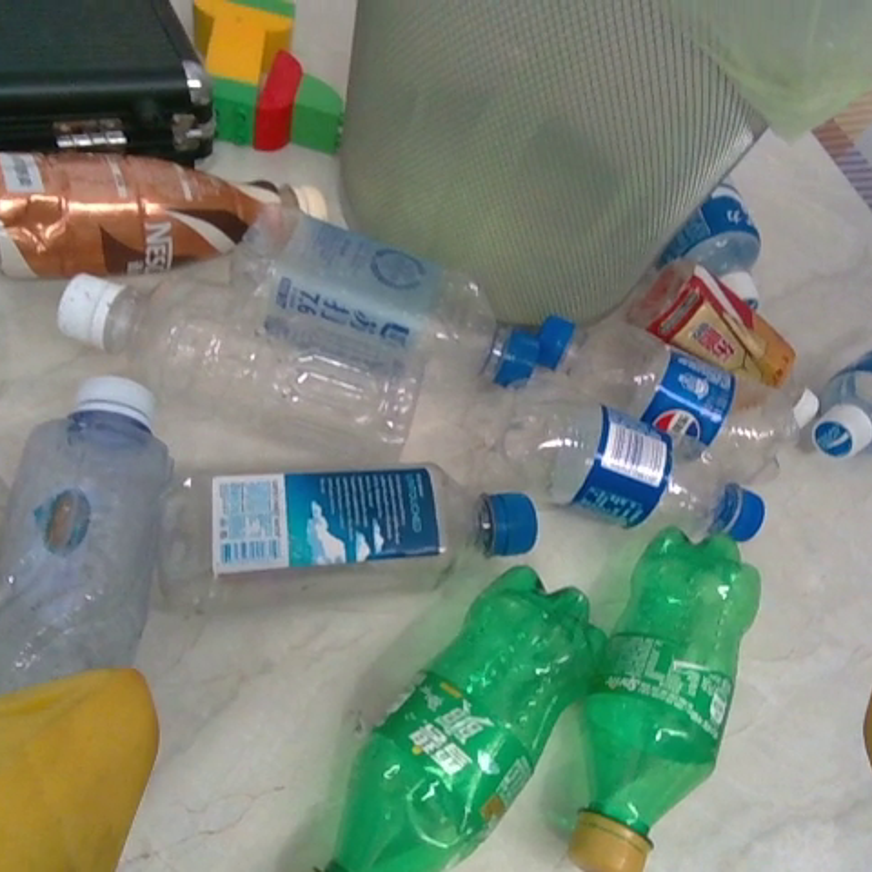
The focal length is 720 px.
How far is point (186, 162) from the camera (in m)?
0.407
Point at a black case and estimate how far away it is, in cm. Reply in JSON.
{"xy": [31, 73], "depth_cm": 33.9}
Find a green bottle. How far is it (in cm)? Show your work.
Position in the image: (451, 754)
Opposite edges: (405, 694), (524, 784)
Span in the image = √((524 − 405)² + (784 − 694)²) = 149 px
True span ≈ 5.6 cm
Depth = focal length × true span ÷ span in the image = 720 × 5.6 ÷ 149 = 27.1 cm
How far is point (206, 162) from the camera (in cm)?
43.1
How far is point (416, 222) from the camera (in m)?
0.379
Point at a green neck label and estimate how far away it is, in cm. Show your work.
Position in the image: (642, 663)
Opposite edges: (606, 654), (730, 706)
Span in the image = √((730 − 606)² + (706 − 654)²) = 134 px
True span ≈ 5.7 cm
Depth = focal length × true span ÷ span in the image = 720 × 5.7 ÷ 134 = 30.6 cm
